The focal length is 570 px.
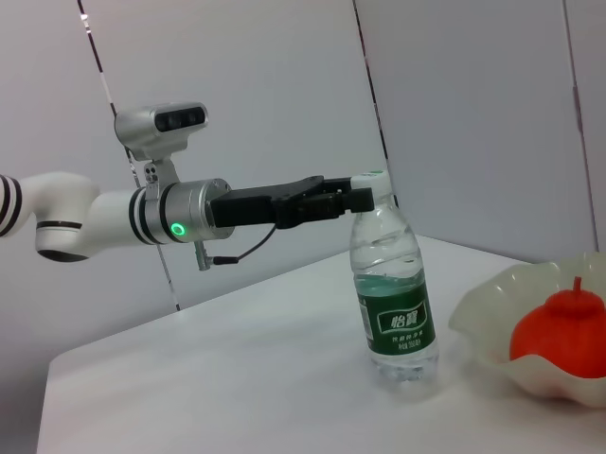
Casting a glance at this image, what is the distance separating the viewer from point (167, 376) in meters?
0.67

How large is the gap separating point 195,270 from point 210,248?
0.04 meters

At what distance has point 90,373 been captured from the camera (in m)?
0.74

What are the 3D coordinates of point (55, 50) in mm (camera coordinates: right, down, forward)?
(-349, -245, 797)

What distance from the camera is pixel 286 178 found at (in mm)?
938

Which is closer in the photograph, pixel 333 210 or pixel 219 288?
pixel 333 210

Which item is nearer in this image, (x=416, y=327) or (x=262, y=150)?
(x=416, y=327)

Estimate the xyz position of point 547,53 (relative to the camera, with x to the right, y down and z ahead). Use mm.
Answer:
(251, -184, 610)

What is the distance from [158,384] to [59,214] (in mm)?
227

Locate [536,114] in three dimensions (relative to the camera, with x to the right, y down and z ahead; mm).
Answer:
(255, -128, 651)

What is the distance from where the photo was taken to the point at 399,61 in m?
0.87

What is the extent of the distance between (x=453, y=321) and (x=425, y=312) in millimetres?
34

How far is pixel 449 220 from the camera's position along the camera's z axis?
0.88 m

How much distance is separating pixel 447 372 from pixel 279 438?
16.3 cm

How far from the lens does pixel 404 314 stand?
1.553 feet

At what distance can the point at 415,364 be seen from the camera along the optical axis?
48.8 centimetres

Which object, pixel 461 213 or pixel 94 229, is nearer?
pixel 94 229

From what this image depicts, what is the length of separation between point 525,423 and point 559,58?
37.6 centimetres

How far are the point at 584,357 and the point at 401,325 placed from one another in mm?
136

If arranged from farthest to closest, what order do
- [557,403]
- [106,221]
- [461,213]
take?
[461,213]
[106,221]
[557,403]

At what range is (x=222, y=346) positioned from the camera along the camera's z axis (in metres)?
0.71

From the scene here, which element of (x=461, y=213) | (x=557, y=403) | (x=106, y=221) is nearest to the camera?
(x=557, y=403)

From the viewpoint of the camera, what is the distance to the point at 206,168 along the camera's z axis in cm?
89.3
